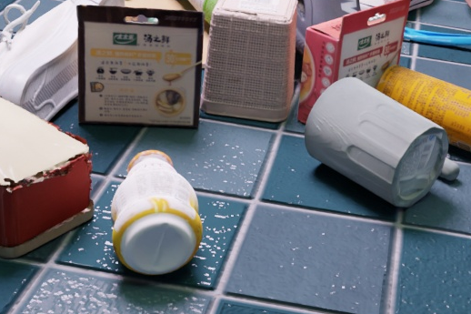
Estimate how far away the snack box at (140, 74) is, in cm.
78.4
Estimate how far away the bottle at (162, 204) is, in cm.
62.6
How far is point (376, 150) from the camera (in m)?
0.72
